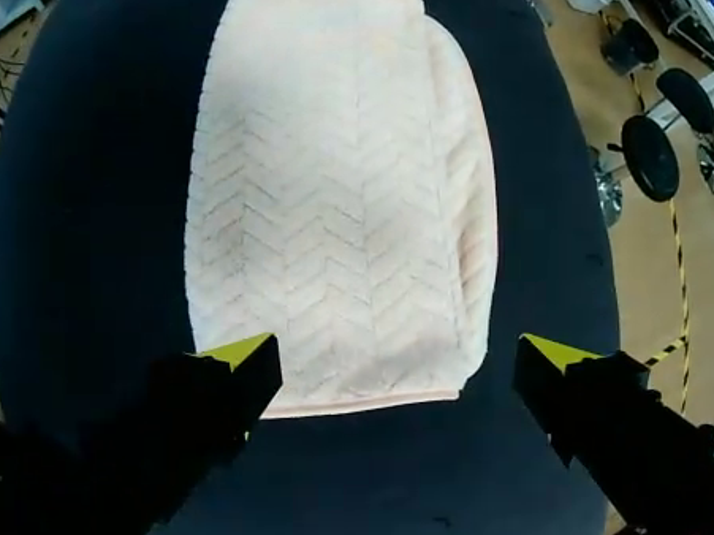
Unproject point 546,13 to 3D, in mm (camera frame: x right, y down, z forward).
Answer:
(847, -1161, 1013)

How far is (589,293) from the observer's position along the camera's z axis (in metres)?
0.239

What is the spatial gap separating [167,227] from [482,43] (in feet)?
1.071

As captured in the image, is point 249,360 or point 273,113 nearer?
point 249,360

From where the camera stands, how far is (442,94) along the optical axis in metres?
0.234

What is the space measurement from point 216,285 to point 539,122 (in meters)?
0.298

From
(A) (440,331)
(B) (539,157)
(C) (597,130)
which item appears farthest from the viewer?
(C) (597,130)

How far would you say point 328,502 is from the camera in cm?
21.2

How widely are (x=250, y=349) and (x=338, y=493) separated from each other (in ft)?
0.624

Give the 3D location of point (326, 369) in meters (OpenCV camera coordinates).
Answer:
(-0.018, 0.058, 0.184)

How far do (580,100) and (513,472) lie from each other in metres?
1.380

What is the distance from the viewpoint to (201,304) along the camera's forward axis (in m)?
0.207

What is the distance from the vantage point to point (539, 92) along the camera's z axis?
25.4 centimetres

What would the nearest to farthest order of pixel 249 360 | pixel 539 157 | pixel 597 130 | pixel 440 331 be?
1. pixel 249 360
2. pixel 440 331
3. pixel 539 157
4. pixel 597 130

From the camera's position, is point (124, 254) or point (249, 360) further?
point (124, 254)

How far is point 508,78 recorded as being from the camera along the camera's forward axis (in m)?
0.253

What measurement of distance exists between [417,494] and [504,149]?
0.292 m

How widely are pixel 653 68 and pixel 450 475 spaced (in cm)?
217.9

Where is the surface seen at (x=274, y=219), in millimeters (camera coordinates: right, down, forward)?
(-53, -30, 209)

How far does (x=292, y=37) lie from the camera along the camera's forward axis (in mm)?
216

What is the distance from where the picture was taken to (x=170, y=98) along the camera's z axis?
0.235 m

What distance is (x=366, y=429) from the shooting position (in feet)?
0.722

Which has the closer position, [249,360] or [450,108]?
[249,360]
